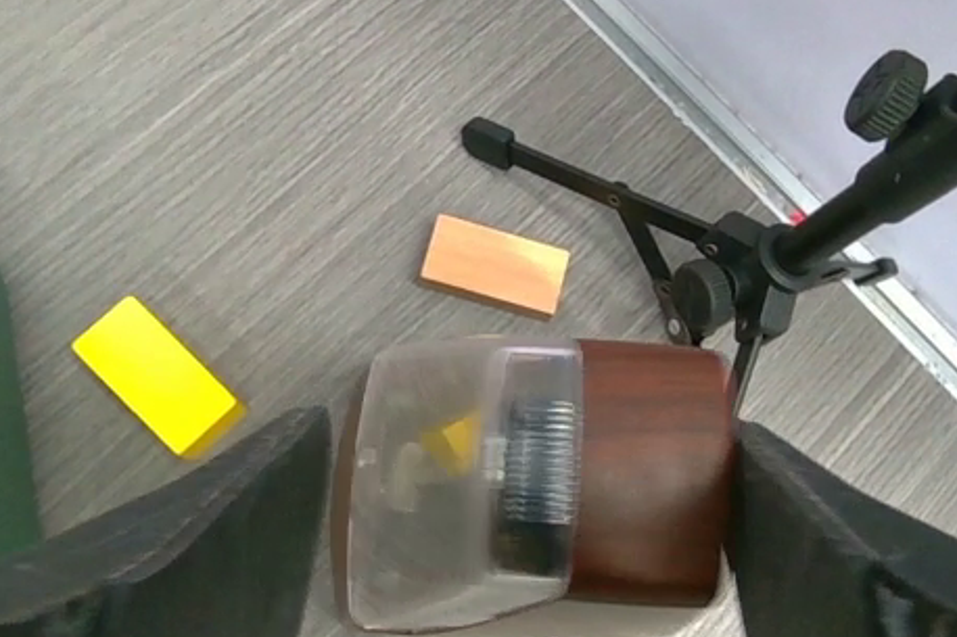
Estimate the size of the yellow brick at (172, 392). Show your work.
Real size ~ 5.4 cm
Edges: (100, 318), (215, 437)
Size in the image = sqrt((215 - 100)**2 + (437 - 318)**2) = 165 px
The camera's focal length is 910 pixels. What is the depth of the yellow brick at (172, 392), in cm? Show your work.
Distance = focal length * real size / size in the image = 910 * 5.4 / 165 = 29.8 cm
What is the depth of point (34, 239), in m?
0.32
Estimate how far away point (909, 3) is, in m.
0.30
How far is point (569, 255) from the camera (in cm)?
34.6
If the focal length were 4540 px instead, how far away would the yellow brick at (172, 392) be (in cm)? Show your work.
Distance = focal length * real size / size in the image = 4540 * 5.4 / 165 = 148.6 cm
